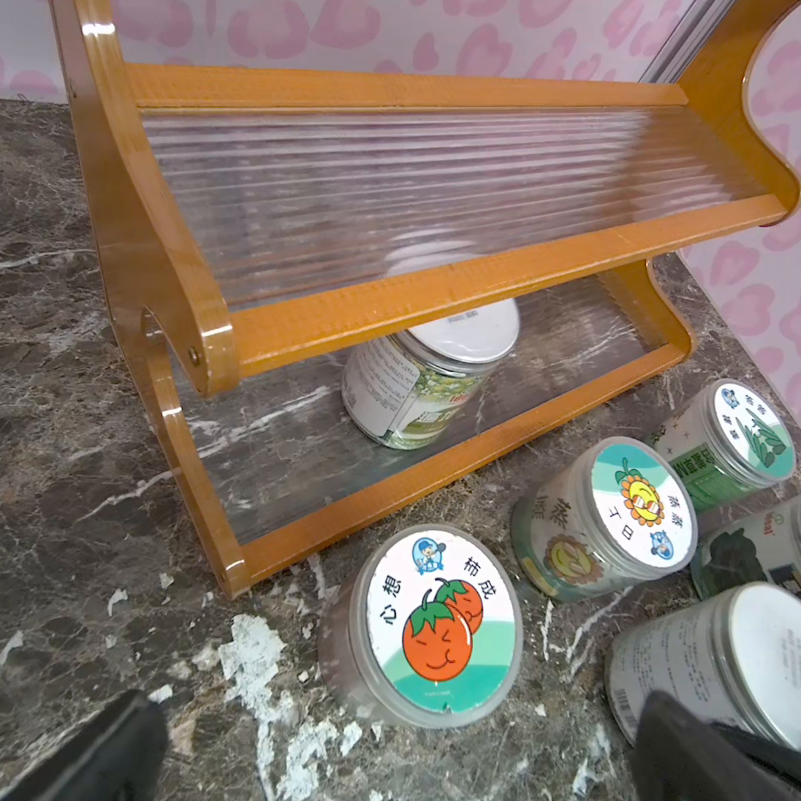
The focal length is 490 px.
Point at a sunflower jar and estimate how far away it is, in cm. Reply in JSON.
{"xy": [603, 528], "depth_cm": 28.6}
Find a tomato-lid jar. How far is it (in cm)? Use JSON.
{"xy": [422, 625], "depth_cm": 22.1}
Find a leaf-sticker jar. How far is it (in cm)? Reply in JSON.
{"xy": [725, 443], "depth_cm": 36.2}
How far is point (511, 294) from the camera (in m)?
0.23
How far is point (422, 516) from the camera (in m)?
0.34
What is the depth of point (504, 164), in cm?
28.2
